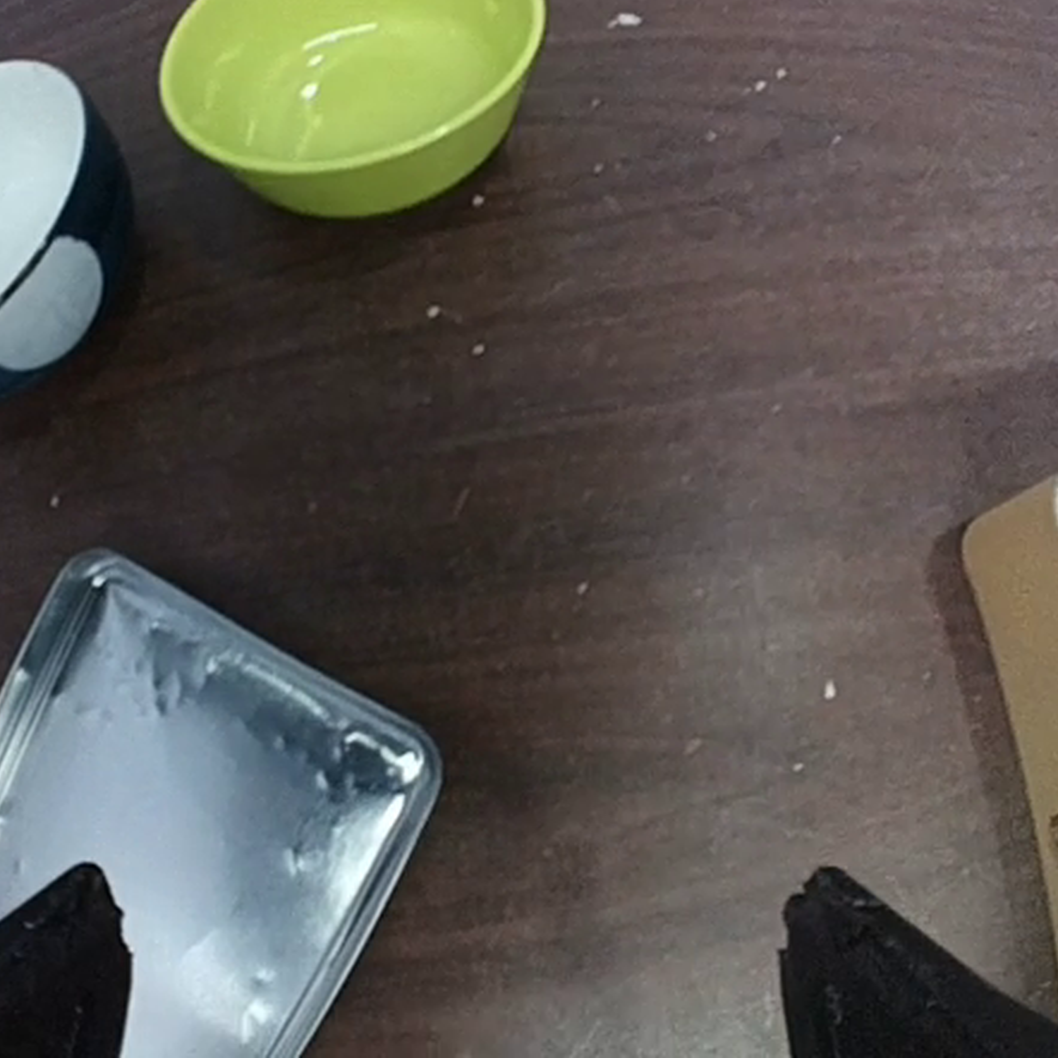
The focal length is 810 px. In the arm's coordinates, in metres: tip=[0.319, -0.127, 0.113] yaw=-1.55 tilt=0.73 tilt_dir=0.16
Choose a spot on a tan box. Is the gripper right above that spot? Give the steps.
Tan box: at (1030, 585)
Where the gripper would land: (502, 838)
Error right in the picture ≈ 0.132 m
Error up in the picture ≈ 0.053 m
Picture right, in the arm's axes = (cos(yaw), sin(yaw)) = (cos(-1.55), sin(-1.55)) = (0.021, -1.000)
Picture up, in the arm's axes = (-sin(yaw), cos(yaw)) = (1.000, 0.021)
Move = error right * picture right + error up * picture up = 0.132 * (0.021, -1.000) + 0.053 * (1.000, 0.021) = (0.056, -0.131) m
Target = tip + move = (0.319, -0.127) + (0.056, -0.131) = (0.375, -0.258) m
Distance to move = sqrt(0.056^2 + (-0.131)^2) = 0.142 m
Lined up (within 0.02 m)? 0.142 >= 0.02, so no
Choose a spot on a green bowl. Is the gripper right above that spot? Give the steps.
Green bowl: at (348, 70)
Where the gripper would land: (502, 838)
Error right in the picture ≈ -0.047 m
Error up in the picture ≈ 0.237 m
Picture right, in the arm's axes = (cos(yaw), sin(yaw)) = (cos(-1.55), sin(-1.55)) = (0.021, -1.000)
Picture up, in the arm's axes = (-sin(yaw), cos(yaw)) = (1.000, 0.021)
Move = error right * picture right + error up * picture up = -0.047 * (0.021, -1.000) + 0.237 * (1.000, 0.021) = (0.236, 0.052) m
Target = tip + move = (0.319, -0.127) + (0.236, 0.052) = (0.555, -0.075) m
Distance to move = sqrt(0.236^2 + 0.052^2) = 0.242 m
Lined up (within 0.02 m)? 0.242 >= 0.02, so no
